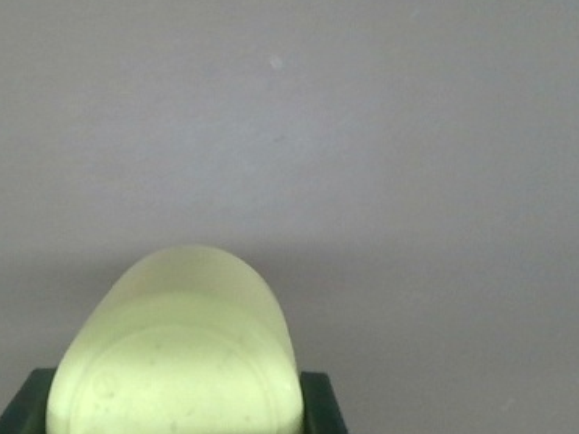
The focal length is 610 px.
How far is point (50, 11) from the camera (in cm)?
38.3
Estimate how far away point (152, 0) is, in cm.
38.4
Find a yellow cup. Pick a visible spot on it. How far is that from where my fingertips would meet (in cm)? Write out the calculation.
Where the fingertips would meet: pixel (184, 400), depth ≈ 16.4 cm
Yellow cup: pixel (177, 403), depth ≈ 12.3 cm
Forward = object depth - fingertip depth = 12.3 - 16.4 = -4.1 cm
Right of the fingertips ≈ 0.1 cm
Down from the fingertips ≈ -1.4 cm
Straight-line distance = sqrt(forward^2 + right^2 + down^2) = sqrt((-4.1)^2 + 0.1^2 + (-1.4)^2) = 4.3 cm
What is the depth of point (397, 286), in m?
0.381
